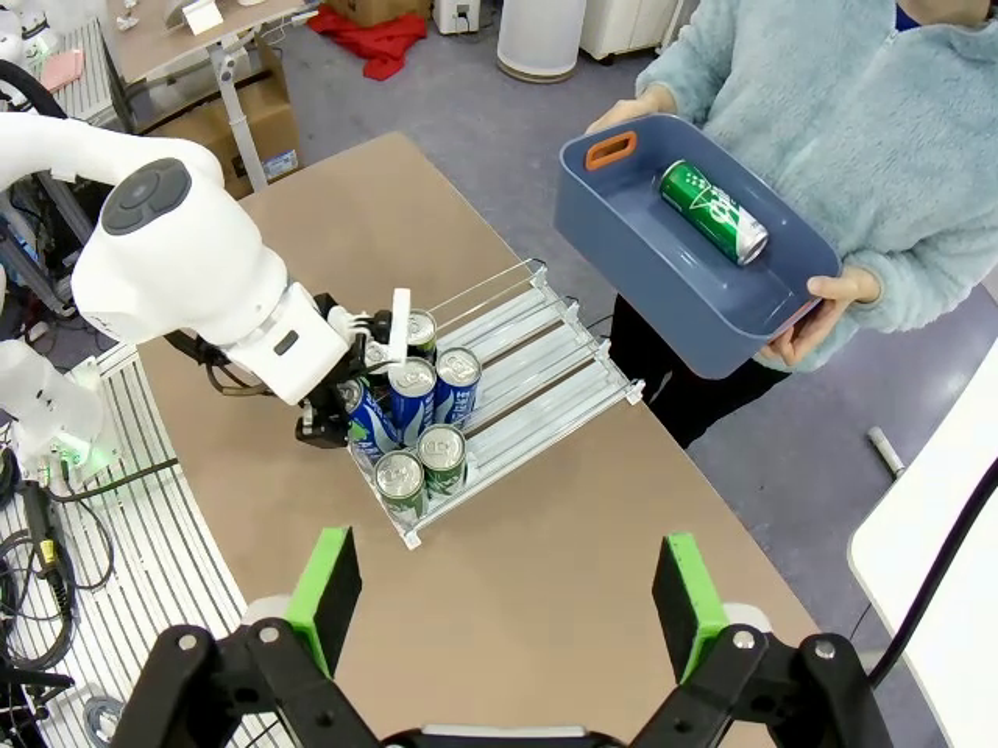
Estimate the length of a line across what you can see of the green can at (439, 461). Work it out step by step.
Real size ~ 4.5 cm
Opposite edges: (421, 461), (465, 461)
Size in pixels = 465 - 421 = 44 px
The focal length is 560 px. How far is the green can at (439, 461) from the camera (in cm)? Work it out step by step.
Depth = focal length * real size / size in pixels = 560 * 4.5 / 44 = 57.3 cm
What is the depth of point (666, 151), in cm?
66.4
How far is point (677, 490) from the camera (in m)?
0.721
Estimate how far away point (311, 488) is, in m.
0.693
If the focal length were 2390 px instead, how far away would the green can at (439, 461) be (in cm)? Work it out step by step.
Depth = focal length * real size / size in pixels = 2390 * 4.5 / 44 = 244.4 cm
